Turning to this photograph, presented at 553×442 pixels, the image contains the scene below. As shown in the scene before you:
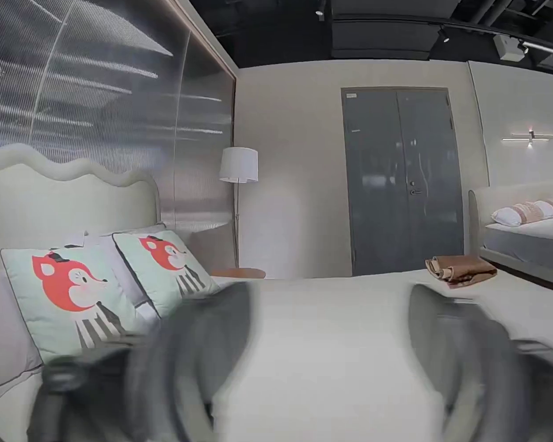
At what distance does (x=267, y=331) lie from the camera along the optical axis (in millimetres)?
810

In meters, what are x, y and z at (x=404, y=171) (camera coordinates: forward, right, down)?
(2.659, 1.501, -0.568)

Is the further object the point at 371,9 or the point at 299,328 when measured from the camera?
the point at 371,9

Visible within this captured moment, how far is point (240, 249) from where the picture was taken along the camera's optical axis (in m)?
3.102

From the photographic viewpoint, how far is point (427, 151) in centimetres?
256.9

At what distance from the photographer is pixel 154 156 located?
1.657 m

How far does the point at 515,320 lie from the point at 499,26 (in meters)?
4.535

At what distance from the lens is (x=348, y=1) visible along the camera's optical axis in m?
1.650

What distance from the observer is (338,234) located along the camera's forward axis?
2.872m

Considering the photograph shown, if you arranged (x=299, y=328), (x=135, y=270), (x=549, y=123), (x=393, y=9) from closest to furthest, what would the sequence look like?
(x=299, y=328), (x=135, y=270), (x=393, y=9), (x=549, y=123)

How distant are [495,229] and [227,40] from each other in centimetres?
434.2

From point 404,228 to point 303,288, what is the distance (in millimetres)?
2044

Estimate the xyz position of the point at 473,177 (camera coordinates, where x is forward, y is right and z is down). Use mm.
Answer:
(2445, 2447, -467)

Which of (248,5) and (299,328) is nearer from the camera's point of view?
(299,328)

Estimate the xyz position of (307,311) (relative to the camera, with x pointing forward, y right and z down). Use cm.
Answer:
(94.8, 10.9, 35.4)

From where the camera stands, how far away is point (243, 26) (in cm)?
298.0

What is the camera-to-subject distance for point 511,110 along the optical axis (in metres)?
2.167

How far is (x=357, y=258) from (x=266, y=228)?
1.130 m

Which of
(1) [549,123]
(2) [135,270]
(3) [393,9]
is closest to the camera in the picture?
(2) [135,270]

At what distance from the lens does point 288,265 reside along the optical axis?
3.003 m

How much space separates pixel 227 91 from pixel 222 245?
1870mm

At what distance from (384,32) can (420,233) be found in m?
2.440

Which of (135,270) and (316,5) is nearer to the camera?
(135,270)
